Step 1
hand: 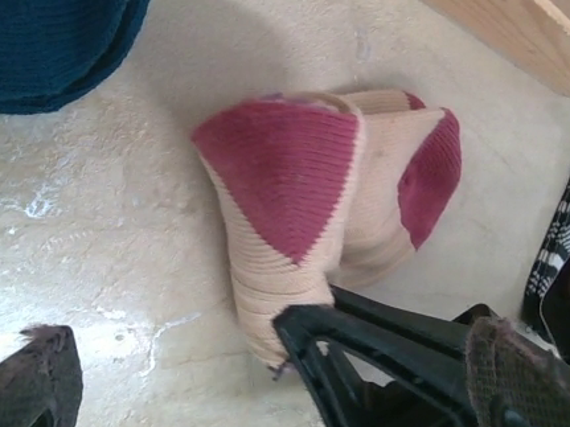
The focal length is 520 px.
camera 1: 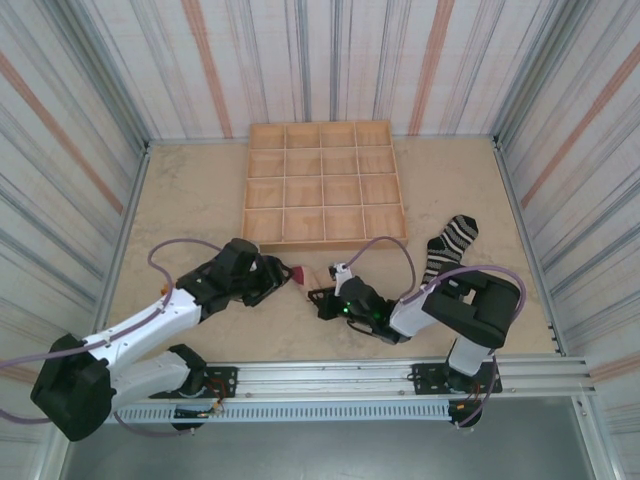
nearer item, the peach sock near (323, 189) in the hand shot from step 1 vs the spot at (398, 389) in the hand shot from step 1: peach sock near (323, 189) in the hand shot from step 1
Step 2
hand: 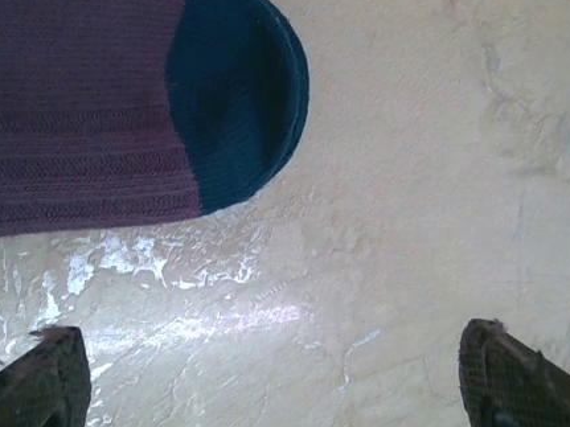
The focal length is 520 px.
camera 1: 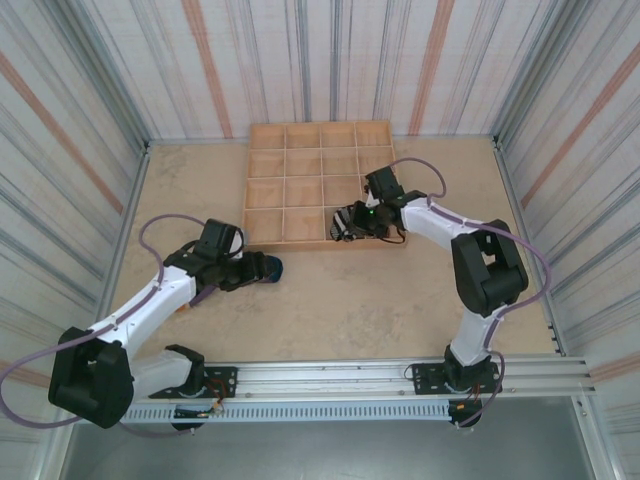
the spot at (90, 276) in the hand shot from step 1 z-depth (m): 0.16
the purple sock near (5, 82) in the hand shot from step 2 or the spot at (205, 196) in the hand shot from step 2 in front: purple sock near (5, 82) in the hand shot from step 2
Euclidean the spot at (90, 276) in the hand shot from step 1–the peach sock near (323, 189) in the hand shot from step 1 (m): 0.08
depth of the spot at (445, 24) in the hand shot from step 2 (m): 0.21
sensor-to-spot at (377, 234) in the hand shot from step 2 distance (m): 0.21
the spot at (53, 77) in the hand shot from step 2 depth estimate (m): 0.13
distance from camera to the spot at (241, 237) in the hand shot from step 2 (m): 0.18
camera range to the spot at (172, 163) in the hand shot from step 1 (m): 0.17
